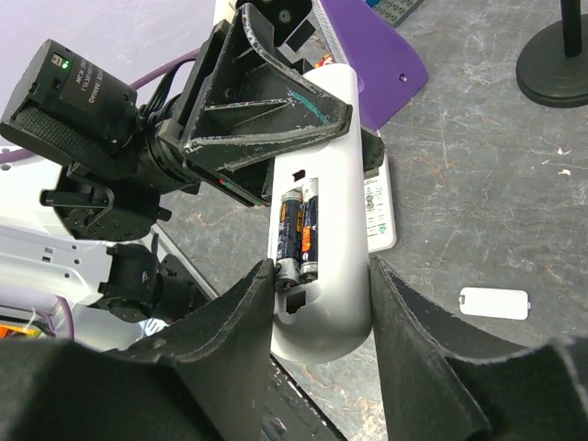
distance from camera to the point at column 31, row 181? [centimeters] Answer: 31.1 centimeters.
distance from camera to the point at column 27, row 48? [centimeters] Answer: 61.9 centimeters.
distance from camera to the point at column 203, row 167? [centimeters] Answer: 20.7 centimeters.
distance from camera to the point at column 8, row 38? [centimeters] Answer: 60.2 centimeters.
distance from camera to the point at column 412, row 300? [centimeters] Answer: 9.8 centimeters.
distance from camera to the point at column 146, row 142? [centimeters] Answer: 26.9 centimeters.
